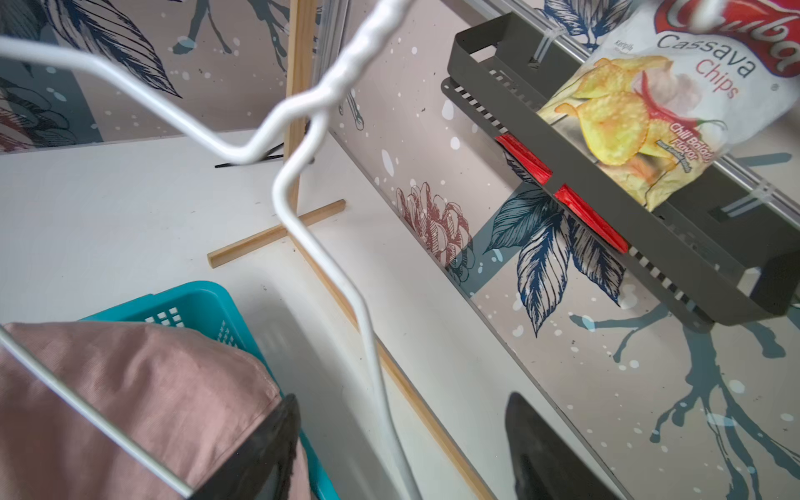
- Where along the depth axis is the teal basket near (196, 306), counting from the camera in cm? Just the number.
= 33.4
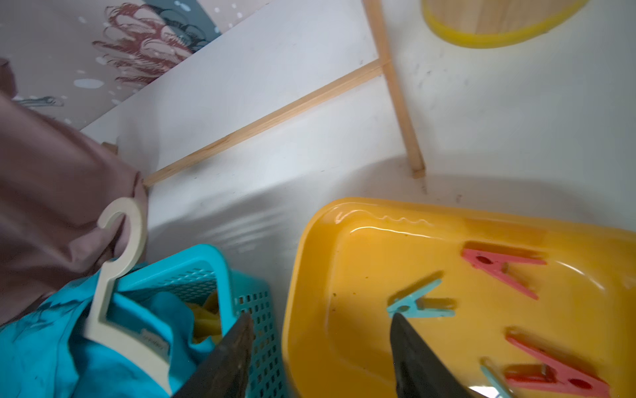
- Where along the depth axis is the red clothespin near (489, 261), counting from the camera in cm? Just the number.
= 19.1
